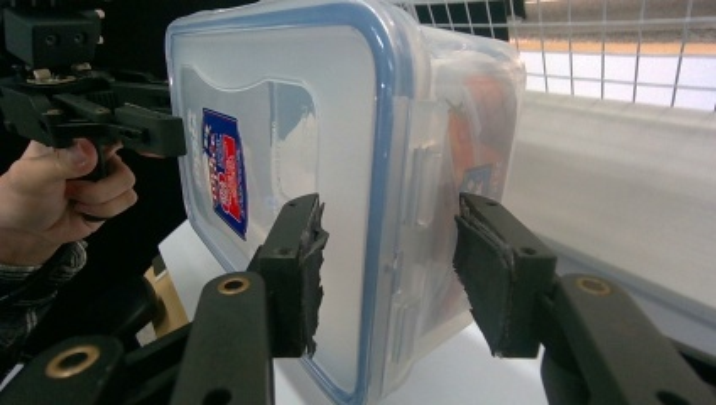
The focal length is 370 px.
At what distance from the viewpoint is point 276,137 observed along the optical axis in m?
0.148

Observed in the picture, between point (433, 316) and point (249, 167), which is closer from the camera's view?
point (433, 316)

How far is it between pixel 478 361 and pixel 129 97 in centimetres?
29.8

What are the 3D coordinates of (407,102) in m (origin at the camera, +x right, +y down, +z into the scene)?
(0.012, -0.023, 0.084)

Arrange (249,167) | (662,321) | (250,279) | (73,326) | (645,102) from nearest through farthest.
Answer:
(250,279) < (249,167) < (662,321) < (645,102) < (73,326)

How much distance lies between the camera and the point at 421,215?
0.317 feet

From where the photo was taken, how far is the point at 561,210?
269 millimetres

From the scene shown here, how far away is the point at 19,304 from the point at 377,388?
14.28 inches

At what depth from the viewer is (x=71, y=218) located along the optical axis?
0.281 m

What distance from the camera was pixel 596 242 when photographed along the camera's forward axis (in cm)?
24.3

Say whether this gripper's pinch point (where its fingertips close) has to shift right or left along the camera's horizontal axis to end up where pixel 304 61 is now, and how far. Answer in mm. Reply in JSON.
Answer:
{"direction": "left", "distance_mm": 24}

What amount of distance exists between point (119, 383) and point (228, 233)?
172 mm

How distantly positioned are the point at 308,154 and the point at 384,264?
1.93 inches

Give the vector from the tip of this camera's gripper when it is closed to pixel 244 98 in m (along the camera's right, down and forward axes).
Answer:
(-0.061, -0.056, 0.056)

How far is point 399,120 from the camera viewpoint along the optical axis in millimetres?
84

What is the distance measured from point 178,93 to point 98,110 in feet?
0.143

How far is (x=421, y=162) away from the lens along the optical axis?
0.091 meters

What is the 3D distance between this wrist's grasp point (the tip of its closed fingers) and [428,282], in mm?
21

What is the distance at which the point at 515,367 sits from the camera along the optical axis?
23.2 centimetres

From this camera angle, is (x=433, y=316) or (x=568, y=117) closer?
(x=433, y=316)

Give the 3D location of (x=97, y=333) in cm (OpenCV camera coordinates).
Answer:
(-28.8, 14.4, 40.3)

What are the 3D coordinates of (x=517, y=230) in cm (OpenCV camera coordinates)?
(3.7, 0.6, 8.3)

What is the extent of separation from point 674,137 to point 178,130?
33.9cm

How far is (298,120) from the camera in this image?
125 millimetres

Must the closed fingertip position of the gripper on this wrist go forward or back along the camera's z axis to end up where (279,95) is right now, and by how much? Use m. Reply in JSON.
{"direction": "forward", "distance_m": 0.022}

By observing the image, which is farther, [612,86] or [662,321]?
[612,86]

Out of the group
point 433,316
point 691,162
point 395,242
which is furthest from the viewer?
point 691,162
